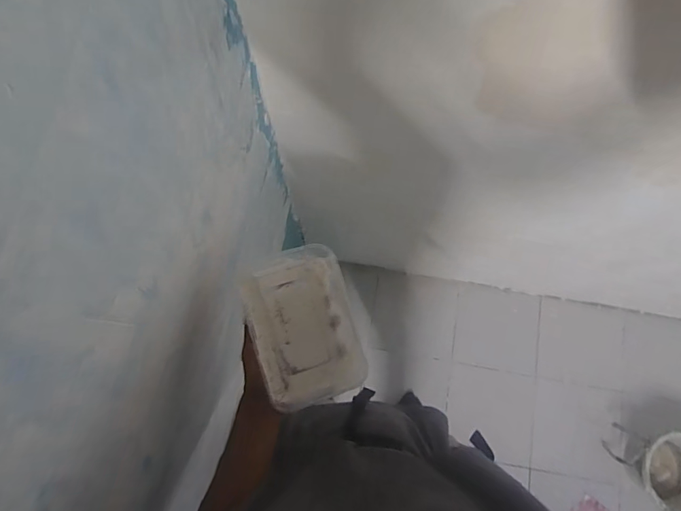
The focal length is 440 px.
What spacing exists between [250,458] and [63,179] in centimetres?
38.8

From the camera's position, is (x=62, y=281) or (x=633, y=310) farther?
(x=633, y=310)

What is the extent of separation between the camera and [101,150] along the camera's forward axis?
0.290 metres

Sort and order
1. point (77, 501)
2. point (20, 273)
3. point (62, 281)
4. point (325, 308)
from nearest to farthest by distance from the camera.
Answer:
point (20, 273), point (62, 281), point (77, 501), point (325, 308)

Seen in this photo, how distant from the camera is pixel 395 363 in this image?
1603 millimetres

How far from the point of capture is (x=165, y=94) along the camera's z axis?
1.188ft

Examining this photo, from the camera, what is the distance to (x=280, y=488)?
540 millimetres

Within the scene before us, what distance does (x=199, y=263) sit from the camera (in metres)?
0.515

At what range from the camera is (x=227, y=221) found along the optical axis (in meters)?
0.596

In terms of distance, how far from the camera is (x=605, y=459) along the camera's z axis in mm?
1523

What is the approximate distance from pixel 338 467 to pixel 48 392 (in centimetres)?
36.1

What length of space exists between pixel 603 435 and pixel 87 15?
6.134 ft

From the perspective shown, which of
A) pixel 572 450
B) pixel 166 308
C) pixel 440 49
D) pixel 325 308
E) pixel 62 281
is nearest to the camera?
pixel 62 281

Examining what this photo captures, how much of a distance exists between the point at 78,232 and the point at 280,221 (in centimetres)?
71.2

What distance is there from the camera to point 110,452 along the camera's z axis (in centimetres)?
37.5

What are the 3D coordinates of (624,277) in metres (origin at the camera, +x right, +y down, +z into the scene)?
(1.067, 0.083, 1.638)

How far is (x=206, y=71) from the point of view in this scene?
1.433 ft

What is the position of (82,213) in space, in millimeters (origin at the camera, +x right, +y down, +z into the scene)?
(-167, -27, 282)

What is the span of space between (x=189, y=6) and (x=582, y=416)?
177.8cm

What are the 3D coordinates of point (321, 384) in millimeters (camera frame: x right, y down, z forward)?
(-23, 160, 540)

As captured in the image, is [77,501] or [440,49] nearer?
[77,501]

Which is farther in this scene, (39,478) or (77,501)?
(77,501)

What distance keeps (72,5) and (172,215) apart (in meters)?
0.200
